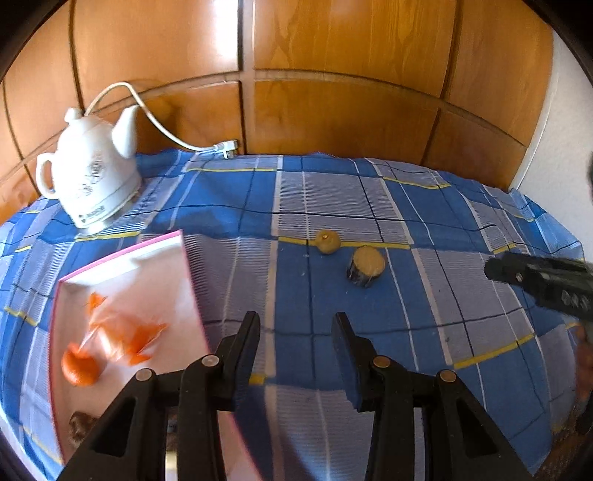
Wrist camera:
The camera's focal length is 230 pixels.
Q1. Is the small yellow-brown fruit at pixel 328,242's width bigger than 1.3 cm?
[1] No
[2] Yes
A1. [2] Yes

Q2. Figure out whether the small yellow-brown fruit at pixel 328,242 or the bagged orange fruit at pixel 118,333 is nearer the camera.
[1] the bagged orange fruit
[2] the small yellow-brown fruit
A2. [1] the bagged orange fruit

